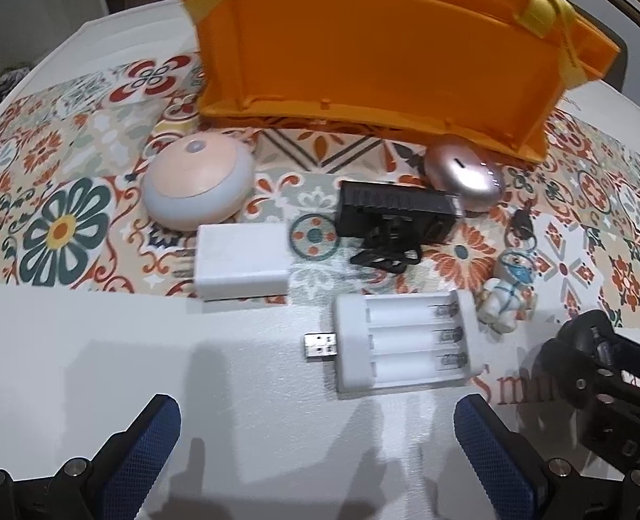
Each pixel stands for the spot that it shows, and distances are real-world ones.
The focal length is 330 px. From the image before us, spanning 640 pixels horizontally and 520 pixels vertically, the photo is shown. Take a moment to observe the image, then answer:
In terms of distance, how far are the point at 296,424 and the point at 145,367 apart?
0.09 meters

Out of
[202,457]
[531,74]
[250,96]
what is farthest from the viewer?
[250,96]

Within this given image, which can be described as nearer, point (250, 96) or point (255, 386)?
point (255, 386)

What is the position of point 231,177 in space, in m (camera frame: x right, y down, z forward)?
(-0.049, -0.047, 0.178)

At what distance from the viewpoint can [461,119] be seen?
0.23 metres

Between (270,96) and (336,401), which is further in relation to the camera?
(270,96)

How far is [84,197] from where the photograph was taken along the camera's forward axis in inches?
8.06

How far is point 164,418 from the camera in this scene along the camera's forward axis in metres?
0.09

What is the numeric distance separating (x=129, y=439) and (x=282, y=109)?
22.4 centimetres

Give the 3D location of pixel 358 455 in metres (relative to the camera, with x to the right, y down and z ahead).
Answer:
(0.019, 0.093, 0.140)

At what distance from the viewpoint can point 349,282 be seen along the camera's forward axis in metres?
0.18

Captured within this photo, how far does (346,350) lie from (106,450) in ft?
0.36

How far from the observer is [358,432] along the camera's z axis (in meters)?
0.14

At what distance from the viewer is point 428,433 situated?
146mm

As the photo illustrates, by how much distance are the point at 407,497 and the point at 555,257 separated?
7.66 inches

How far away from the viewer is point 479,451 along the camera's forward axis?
0.274 ft

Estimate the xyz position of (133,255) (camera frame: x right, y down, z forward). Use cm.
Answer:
(-11.5, -0.6, 18.3)

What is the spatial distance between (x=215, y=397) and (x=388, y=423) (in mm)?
87

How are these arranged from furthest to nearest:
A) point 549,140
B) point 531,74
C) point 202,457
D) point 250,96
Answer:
1. point 549,140
2. point 250,96
3. point 531,74
4. point 202,457

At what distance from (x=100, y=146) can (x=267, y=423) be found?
0.26 m

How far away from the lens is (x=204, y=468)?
132mm

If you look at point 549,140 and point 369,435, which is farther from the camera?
point 549,140

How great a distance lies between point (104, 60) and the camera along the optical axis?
1.056 ft
